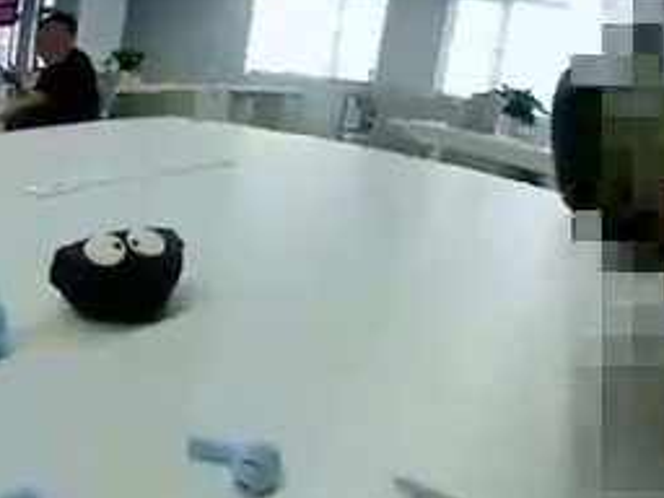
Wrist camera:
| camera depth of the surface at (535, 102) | 305 cm |
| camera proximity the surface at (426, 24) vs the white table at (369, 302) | the white table at (369, 302) |
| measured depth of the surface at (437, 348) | 27 cm |
